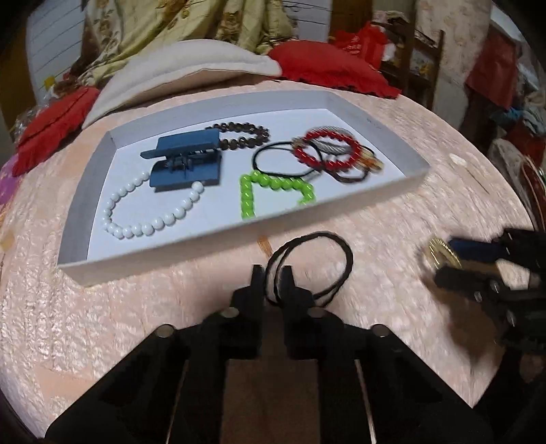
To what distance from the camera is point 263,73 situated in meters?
0.34

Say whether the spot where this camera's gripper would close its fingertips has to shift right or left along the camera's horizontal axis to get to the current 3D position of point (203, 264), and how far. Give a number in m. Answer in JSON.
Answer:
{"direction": "left", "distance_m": 0.043}

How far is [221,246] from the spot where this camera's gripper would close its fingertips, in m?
0.04

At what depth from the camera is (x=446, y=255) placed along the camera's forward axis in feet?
0.41

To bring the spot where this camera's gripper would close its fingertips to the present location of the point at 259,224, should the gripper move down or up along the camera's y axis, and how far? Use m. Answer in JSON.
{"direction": "up", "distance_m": 0.034}

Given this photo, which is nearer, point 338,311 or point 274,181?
point 338,311

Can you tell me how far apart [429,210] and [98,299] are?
300 mm

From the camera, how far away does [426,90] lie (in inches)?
33.28

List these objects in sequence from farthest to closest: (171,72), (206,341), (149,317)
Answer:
(171,72) > (149,317) > (206,341)

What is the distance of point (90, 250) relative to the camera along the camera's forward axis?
0.13m

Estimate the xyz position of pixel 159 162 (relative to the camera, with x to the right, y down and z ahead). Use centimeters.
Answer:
(-9.9, -5.5, 16.5)

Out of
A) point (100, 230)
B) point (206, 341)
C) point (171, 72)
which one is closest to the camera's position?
point (206, 341)

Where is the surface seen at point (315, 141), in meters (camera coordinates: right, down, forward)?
(0.049, -0.088, 0.209)

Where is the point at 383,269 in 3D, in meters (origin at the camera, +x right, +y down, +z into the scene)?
(0.080, 0.033, 0.130)

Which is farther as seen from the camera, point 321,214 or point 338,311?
point 321,214

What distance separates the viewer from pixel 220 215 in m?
0.15

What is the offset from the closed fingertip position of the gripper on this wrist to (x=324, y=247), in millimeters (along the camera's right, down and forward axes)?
(38, -18, 11)

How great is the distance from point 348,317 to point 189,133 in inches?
7.72

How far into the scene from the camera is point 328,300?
11.8cm

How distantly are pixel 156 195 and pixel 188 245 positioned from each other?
0.08 metres

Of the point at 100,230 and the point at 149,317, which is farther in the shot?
the point at 100,230

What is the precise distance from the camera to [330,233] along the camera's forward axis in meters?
0.15

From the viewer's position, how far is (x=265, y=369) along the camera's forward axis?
3.65 inches

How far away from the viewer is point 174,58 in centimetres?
29.0

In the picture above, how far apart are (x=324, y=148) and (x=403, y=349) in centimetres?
19.8

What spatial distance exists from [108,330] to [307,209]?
0.16 m

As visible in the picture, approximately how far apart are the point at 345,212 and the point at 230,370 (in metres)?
0.14
